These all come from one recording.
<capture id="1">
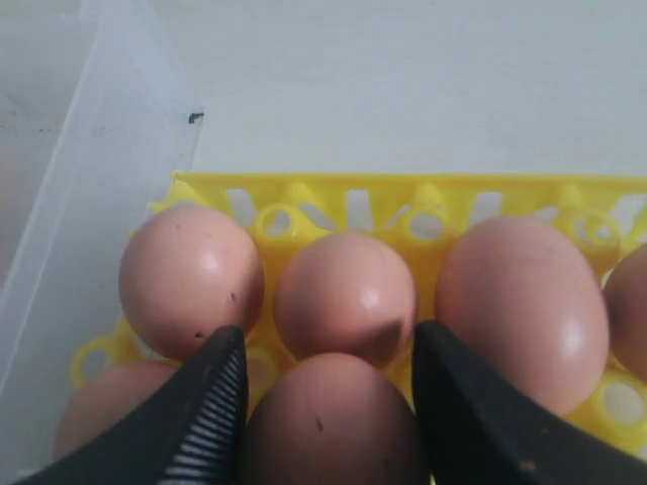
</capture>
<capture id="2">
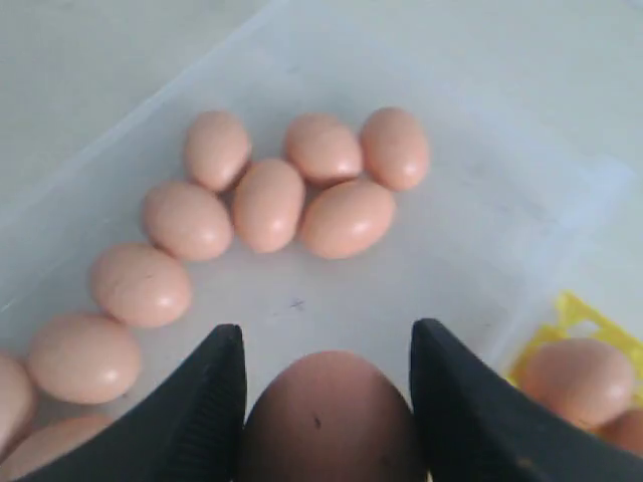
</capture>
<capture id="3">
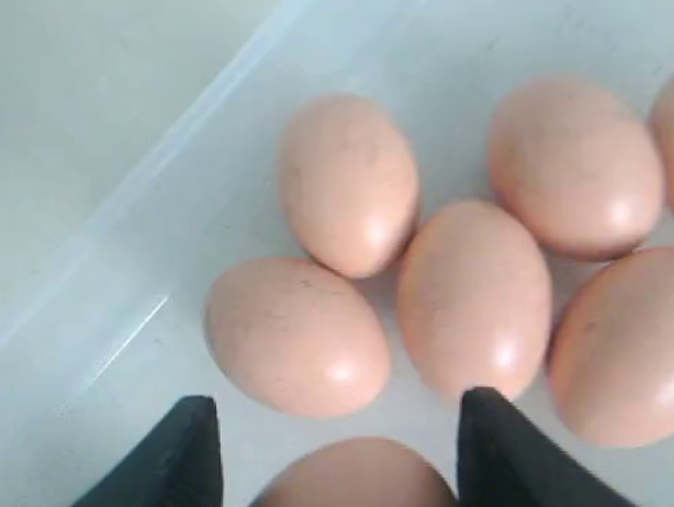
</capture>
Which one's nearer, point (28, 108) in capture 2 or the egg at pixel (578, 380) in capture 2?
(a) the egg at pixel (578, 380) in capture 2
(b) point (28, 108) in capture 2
a
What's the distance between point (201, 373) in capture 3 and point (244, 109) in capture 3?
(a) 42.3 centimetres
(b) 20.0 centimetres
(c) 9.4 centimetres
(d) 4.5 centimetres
c
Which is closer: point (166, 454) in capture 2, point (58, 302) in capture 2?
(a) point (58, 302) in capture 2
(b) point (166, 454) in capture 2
b
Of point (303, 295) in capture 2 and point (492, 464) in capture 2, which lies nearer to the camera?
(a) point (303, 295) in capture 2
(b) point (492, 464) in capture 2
b
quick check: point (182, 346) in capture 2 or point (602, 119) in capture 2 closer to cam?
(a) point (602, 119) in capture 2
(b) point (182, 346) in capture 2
b
